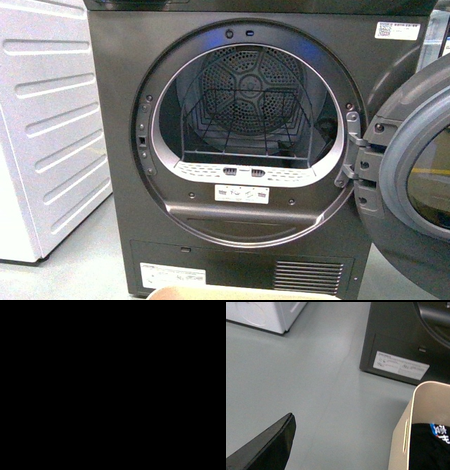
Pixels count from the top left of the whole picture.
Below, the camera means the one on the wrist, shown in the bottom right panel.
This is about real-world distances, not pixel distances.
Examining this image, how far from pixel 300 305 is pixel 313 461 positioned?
0.637 m

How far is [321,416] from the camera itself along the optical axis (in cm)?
63.6

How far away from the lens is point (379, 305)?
500mm

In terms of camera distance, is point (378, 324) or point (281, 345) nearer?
point (378, 324)

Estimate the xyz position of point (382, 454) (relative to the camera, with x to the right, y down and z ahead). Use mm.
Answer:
(127, 197, 574)

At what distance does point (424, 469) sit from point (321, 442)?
288mm

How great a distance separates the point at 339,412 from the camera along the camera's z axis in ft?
2.119

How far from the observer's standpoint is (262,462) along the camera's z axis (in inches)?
2.92

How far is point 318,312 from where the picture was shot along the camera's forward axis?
924mm

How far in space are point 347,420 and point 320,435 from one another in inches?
3.66

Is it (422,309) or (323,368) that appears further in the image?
(323,368)

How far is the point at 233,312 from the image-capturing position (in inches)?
30.72

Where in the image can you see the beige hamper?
[398, 463]

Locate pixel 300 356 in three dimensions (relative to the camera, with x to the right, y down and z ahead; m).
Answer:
(-0.138, -0.110, 0.770)

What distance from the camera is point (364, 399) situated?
0.677 m

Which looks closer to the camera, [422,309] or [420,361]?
[422,309]

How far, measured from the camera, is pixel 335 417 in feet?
2.091

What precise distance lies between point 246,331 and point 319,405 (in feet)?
1.454
